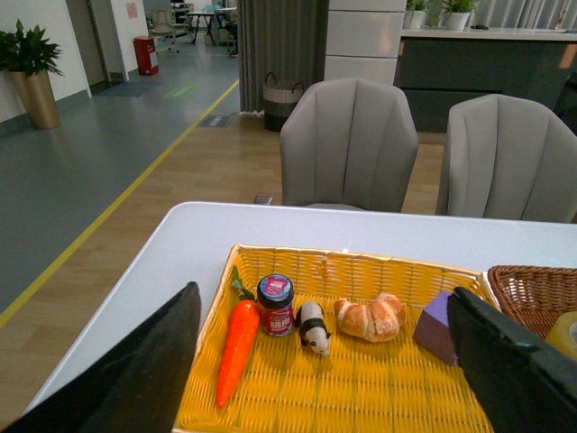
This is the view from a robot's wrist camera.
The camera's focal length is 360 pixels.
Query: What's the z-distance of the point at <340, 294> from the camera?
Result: Approximately 22.0 in
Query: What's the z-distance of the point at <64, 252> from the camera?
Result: Approximately 69.9 in
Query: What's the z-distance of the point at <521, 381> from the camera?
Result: Approximately 2.8 in
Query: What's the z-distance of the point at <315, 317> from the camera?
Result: Approximately 18.4 in
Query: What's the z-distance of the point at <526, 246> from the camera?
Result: Approximately 28.0 in
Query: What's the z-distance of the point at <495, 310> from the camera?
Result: Approximately 3.4 in
